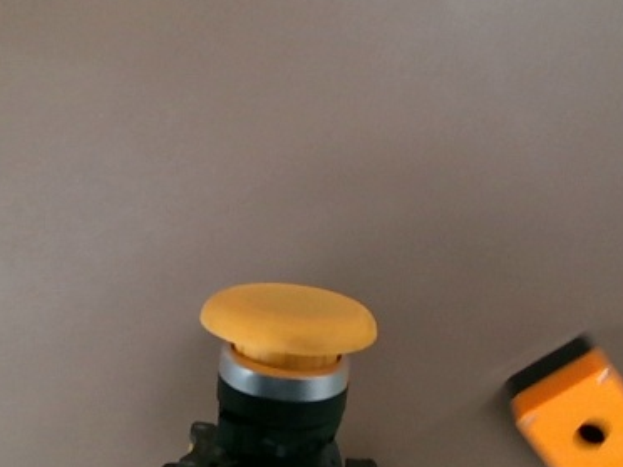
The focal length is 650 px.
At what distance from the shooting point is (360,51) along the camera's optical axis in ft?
1.541

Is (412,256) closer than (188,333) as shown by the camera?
Yes

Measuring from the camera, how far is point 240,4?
0.475 m

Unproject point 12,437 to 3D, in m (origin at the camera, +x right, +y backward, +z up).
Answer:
(-0.284, -0.605, -0.194)

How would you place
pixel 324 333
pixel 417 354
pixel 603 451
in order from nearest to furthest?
pixel 324 333
pixel 603 451
pixel 417 354

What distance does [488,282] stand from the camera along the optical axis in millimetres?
497

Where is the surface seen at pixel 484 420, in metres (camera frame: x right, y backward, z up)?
(0.143, -0.527, -0.154)

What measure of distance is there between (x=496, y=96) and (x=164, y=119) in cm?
24.8

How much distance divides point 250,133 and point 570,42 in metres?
0.235

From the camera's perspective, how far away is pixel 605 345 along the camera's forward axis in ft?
1.625

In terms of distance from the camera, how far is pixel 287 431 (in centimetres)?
13.8

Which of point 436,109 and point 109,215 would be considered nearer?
point 436,109

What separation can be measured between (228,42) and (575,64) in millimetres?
246

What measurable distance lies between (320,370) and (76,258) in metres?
0.453

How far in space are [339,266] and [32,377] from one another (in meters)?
0.304

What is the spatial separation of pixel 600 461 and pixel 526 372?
8.3 centimetres

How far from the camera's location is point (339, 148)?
490 millimetres

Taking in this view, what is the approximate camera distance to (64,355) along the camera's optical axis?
1.879ft

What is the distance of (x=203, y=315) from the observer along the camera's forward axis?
0.476 ft

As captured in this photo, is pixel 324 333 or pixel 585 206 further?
pixel 585 206

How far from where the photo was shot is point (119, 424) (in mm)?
582

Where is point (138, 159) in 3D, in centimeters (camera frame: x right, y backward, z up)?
(-13.8, -51.7, 5.8)

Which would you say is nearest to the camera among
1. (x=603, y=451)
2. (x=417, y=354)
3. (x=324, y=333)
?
(x=324, y=333)
